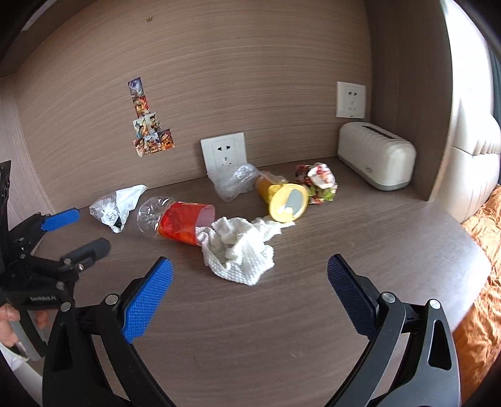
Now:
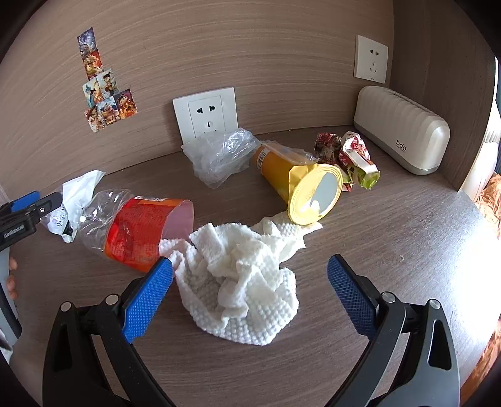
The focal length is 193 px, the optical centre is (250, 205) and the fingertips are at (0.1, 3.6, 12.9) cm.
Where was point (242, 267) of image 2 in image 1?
[239, 236]
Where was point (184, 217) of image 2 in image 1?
[209, 216]
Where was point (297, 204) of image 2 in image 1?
[275, 208]
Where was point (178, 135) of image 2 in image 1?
[204, 165]
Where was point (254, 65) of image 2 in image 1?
[257, 116]
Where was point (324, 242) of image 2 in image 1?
[295, 233]
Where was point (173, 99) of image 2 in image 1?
[201, 139]
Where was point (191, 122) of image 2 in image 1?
[213, 157]
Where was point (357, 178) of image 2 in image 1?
[320, 193]
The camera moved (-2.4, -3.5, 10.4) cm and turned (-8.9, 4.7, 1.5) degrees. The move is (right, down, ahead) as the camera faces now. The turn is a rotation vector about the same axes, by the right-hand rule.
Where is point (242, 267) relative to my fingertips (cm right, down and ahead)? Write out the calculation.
In image 1: (239, 236)
Lens distortion: small
Corrected for the turn = (239, 236) rotated by (8.9, -4.7, -1.5) degrees = (224, 206)
Disparity in y = 206 - 267 = -61 px
Pixels from centre = 206 - 205 = 1 px
Depth = (focal length · move down - pixels from centre · move ahead) / disparity = (193 · (-3.5) - 1 · 10.4) / (-61) = (-675.5 - 10.4) / (-61) = -685.9 / (-61) = 11.2 cm
Right of the camera = (x - centre x) · depth / focal length = (242 - 250) · 11.2 / 193 = -0.5 cm
Down from the camera = (y - centre y) · depth / focal length = (267 - 205) · 11.2 / 193 = 3.6 cm
From the fingertips = (right, down, depth) - fingertips = (-0.5, 3.6, 11.2) - (0.1, 3.6, 12.9) = (-0.6, 0.0, -1.7) cm
Between the fingers? yes
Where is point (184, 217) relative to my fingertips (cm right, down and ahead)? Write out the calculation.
In image 1: (209, 216)
Lens distortion: small
Corrected for the turn = (209, 216) rotated by (8.9, -4.7, -1.5) degrees = (192, 187)
Disparity in y = 187 - 217 = -30 px
Pixels from centre = 187 - 205 = -18 px
Depth = (focal length · move down - pixels from centre · move ahead) / disparity = (193 · (-3.5) - (-18) · 10.4) / (-30) = (-675.5 - (-187.2)) / (-30) = -488.3 / (-30) = 16.3 cm
Right of the camera ≈ -5.8 cm
Down from the camera ≈ 1.1 cm
From the fingertips = (right, down, depth) - fingertips = (-5.8, 1.1, 16.3) - (0.1, 3.6, 12.9) = (-5.9, -2.5, 3.4) cm
Between the fingers? no
